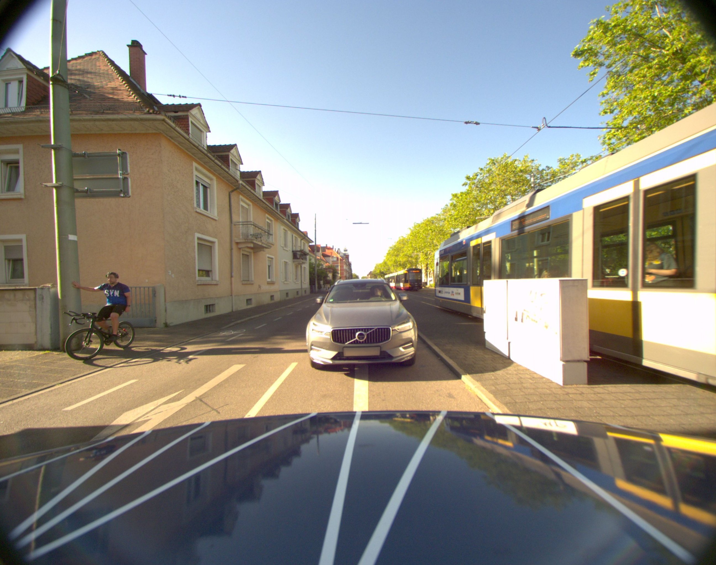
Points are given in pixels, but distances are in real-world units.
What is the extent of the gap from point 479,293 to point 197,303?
11287mm

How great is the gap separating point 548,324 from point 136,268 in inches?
483

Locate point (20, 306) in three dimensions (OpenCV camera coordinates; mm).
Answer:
(-7787, 495, 5772)

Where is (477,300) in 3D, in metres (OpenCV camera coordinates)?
(3.63, 0.48, 7.73)

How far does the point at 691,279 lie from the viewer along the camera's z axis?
2.71 meters

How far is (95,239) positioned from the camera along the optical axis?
919cm

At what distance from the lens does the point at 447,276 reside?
10.6m

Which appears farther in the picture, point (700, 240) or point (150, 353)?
point (150, 353)

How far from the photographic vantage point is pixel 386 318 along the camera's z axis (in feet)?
14.4

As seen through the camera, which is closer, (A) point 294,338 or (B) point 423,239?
(A) point 294,338

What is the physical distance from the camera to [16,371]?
197 inches

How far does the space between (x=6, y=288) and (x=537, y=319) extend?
1642 cm

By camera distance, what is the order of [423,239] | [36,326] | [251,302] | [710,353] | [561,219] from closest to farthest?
[710,353]
[561,219]
[36,326]
[251,302]
[423,239]

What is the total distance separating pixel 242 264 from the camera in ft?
51.0

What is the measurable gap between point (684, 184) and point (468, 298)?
5872 mm

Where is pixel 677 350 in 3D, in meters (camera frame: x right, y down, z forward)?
(3.57, 0.73, 2.82)

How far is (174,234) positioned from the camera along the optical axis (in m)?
9.86

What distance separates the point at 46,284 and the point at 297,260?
18.4m

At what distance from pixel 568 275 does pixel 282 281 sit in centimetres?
2134

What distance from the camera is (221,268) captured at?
1304 cm

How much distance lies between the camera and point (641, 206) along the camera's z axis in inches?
126

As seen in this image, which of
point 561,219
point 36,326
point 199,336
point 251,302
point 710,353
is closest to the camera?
point 710,353

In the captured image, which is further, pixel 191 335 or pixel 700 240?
pixel 191 335
